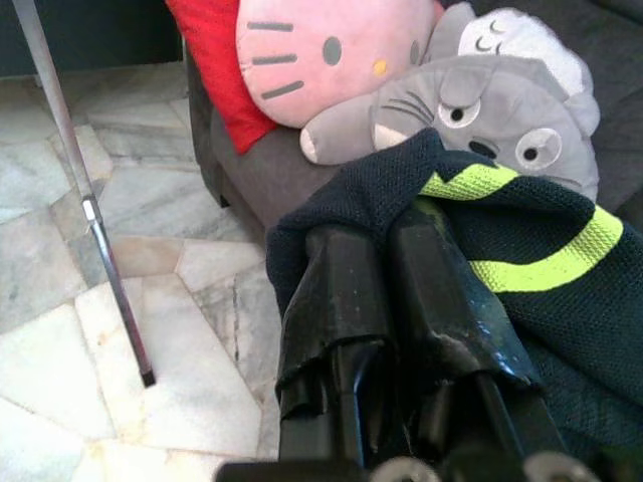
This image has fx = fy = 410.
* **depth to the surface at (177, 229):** 111.1 centimetres
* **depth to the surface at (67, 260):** 98.6 centimetres
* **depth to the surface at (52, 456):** 72.2 centimetres
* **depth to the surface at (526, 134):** 56.5 centimetres
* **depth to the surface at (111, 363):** 84.4 centimetres
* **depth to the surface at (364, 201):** 8.1 centimetres
